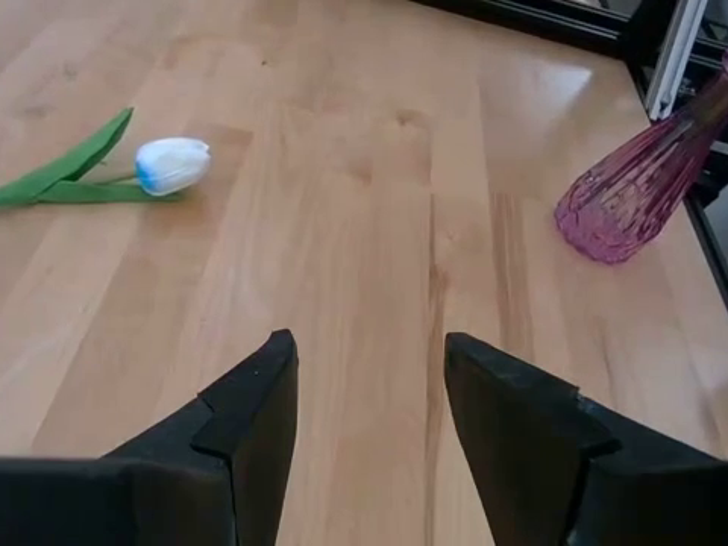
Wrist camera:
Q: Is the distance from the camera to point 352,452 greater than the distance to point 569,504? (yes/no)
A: Yes
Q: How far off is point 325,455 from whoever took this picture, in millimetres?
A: 246 mm
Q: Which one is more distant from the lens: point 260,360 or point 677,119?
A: Point 677,119
